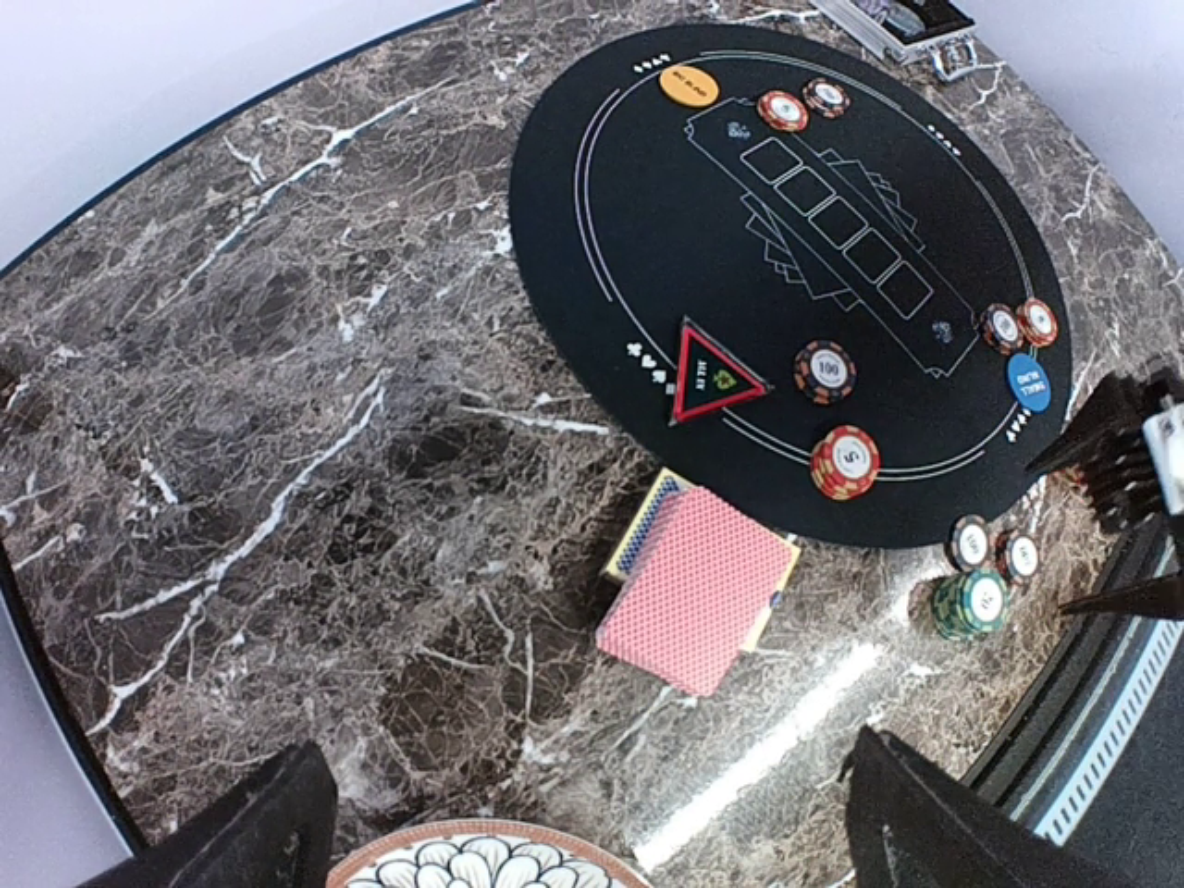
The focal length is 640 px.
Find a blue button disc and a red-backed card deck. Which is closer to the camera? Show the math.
Blue button disc: at (1025, 374), depth: about 40.7 cm
Red-backed card deck: at (709, 568), depth: about 30.6 cm
Comparison: 30.6 < 40.7
Closer to the camera: red-backed card deck
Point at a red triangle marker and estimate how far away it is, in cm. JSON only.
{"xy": [716, 380], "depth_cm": 37.4}
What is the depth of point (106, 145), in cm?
36.2
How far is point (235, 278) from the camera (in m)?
0.37
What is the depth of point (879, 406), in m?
0.39
